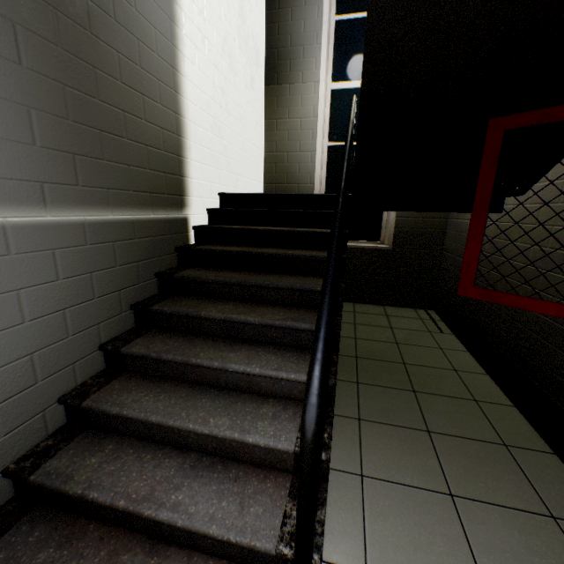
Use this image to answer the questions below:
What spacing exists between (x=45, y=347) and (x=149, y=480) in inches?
34.3

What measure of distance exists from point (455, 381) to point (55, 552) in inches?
121

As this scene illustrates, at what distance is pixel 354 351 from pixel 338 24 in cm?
483

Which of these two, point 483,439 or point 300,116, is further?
point 300,116

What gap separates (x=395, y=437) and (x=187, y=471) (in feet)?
4.80

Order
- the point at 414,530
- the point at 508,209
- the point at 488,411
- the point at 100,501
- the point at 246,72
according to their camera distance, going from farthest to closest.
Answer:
1. the point at 246,72
2. the point at 508,209
3. the point at 488,411
4. the point at 414,530
5. the point at 100,501

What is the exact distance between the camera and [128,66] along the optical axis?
1.86m

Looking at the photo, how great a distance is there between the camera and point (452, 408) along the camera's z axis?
2361mm

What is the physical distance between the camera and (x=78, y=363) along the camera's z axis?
66.2 inches

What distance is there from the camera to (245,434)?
1354 mm

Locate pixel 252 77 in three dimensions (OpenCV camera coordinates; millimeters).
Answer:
(-420, -2905, 4016)

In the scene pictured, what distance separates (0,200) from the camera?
1241 millimetres

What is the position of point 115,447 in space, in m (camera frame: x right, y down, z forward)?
(-0.87, 0.86, 1.47)

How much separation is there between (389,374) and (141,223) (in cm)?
263

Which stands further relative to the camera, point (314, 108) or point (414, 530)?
point (314, 108)

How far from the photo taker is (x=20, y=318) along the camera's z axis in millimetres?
1357

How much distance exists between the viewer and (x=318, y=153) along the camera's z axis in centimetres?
458

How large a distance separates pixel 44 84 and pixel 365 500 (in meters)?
2.74

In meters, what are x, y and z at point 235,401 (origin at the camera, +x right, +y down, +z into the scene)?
(-0.26, 0.67, 1.58)

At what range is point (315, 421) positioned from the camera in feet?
2.14

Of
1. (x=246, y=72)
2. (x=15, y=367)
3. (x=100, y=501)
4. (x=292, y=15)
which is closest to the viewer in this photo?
(x=100, y=501)

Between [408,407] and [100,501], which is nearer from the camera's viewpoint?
[100,501]

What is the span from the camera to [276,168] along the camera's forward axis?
481 cm
